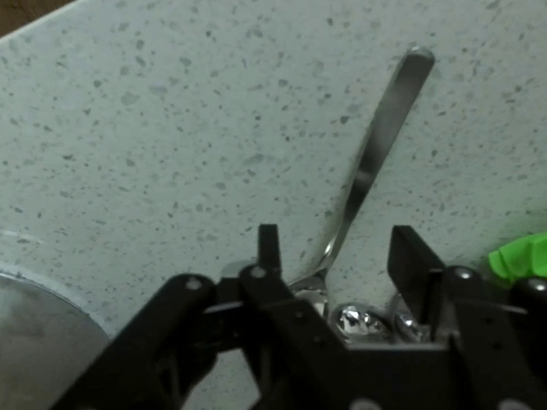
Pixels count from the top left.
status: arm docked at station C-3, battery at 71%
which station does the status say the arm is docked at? it's docked at station C-3.
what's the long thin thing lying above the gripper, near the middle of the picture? a shiny metal utensil
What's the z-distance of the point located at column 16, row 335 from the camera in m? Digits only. 0.155
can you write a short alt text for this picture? a black robot gripper reaches over shiny metal objects on a pale speckled countertop.
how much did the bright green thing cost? i can't tell its price from the photo.
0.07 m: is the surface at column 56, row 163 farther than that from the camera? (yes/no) Yes.
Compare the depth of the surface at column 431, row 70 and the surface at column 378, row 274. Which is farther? surface at column 378, row 274
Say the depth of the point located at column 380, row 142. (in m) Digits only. 0.175
